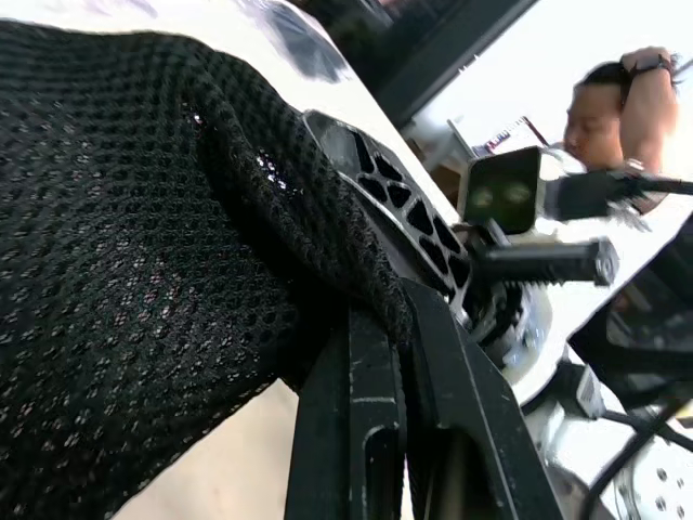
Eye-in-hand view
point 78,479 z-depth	6.6 centimeters.
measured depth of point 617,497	17.1 centimeters.
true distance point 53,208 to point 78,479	4.8 centimeters.
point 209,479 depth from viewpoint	18.0 centimeters.
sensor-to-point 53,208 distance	7.9 centimeters.
